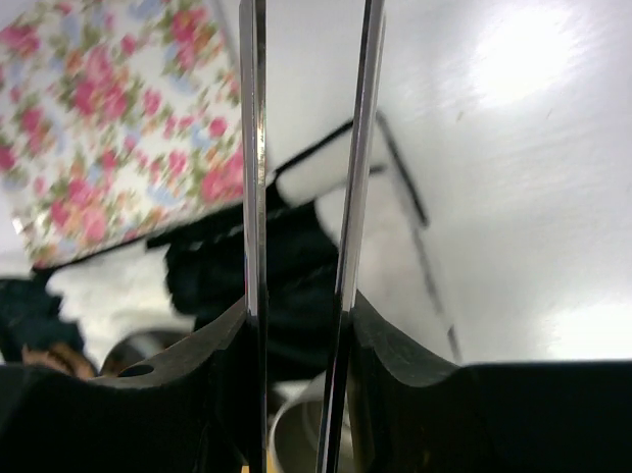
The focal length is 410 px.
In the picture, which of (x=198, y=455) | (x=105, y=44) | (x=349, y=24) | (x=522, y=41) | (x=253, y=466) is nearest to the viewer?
(x=198, y=455)

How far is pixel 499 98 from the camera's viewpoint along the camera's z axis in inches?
9.17

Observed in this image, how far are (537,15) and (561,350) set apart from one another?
0.194m

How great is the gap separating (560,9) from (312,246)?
0.196 metres

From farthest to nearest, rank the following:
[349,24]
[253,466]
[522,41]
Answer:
[349,24]
[522,41]
[253,466]

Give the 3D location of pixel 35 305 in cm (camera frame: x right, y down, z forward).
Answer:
(-29.1, 7.2, 41.5)

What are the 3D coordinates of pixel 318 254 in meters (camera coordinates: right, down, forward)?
(0.001, 0.012, 0.279)

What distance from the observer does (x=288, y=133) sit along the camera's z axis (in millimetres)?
286

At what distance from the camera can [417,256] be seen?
10.11 inches

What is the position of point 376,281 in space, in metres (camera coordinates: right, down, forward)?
(0.040, 0.030, 0.270)

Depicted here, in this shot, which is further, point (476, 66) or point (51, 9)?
point (51, 9)

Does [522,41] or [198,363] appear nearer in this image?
[198,363]

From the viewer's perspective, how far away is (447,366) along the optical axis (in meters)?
0.072

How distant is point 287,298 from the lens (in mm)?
294

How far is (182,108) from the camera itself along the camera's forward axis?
31.8cm

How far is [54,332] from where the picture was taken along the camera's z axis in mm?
413

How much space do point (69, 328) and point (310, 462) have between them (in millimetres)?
299

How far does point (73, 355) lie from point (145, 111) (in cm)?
26.3

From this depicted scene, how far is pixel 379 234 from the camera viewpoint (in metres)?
0.262

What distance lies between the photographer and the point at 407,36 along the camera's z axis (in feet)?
0.806

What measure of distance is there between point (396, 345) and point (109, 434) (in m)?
0.060

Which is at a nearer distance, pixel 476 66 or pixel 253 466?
pixel 253 466

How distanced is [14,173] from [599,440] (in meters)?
0.514
